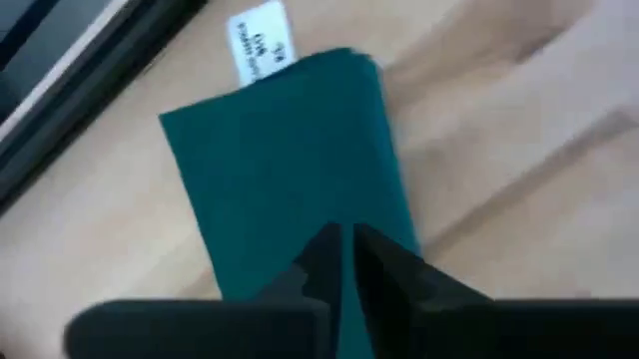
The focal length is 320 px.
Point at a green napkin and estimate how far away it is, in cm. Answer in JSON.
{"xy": [283, 146], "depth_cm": 17.0}
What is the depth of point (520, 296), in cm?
16.5
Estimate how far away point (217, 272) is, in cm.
18.7
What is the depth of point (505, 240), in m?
0.163
